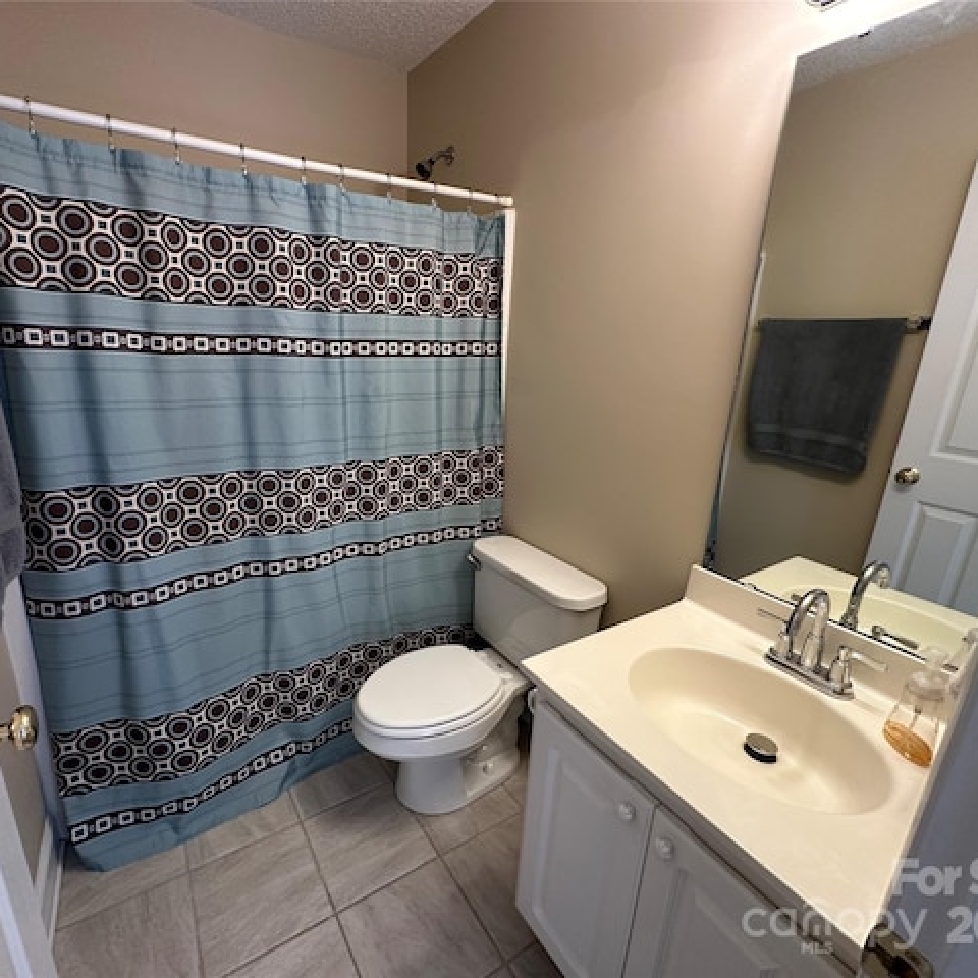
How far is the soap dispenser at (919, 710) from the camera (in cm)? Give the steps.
Edges: (937, 651), (908, 762)
Physical size ~ 19.9 cm
Apparent size = sqrt((937 - 908)**2 + (762 - 651)**2) = 115 px
Focal length ~ 530 px
Depth = focal length * physical size / apparent size = 530 * 19.9 / 115 = 91.7 cm
